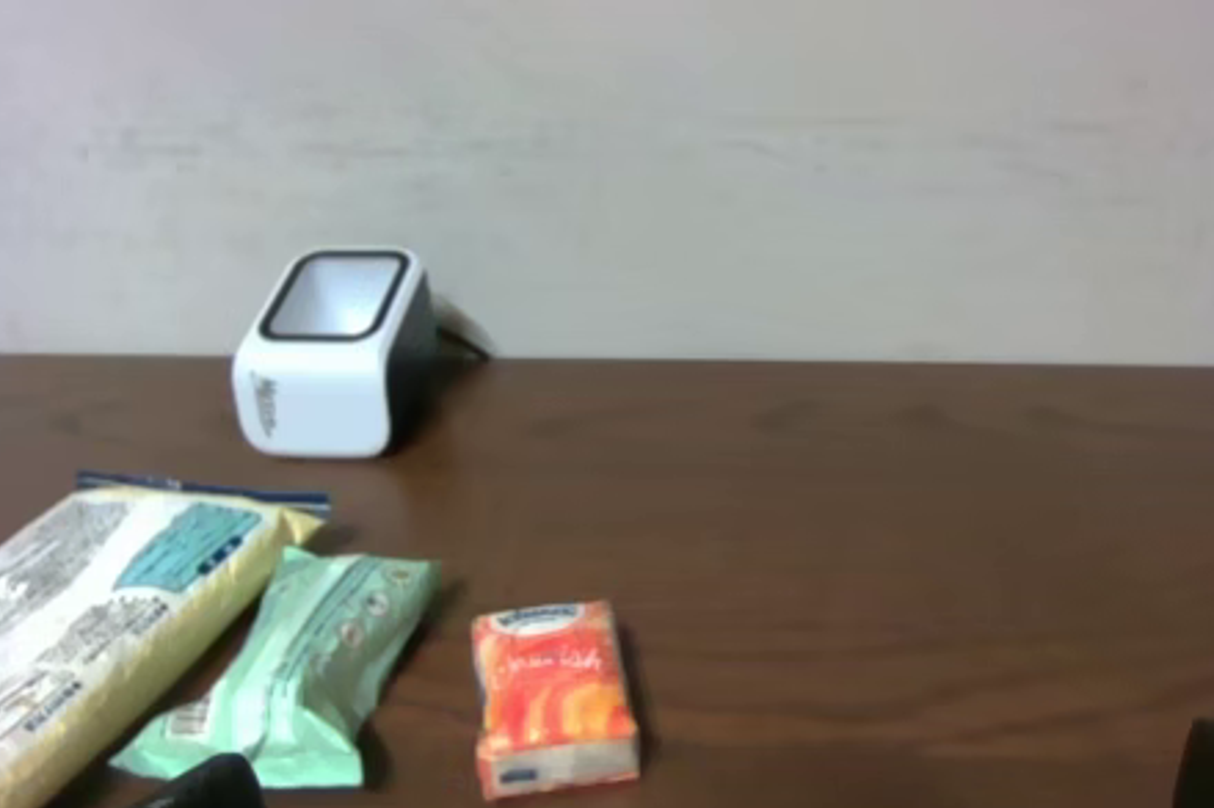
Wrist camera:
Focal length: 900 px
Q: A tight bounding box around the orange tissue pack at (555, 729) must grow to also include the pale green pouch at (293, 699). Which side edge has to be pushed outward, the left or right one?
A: Left
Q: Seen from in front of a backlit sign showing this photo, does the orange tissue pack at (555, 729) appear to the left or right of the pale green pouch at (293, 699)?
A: Right
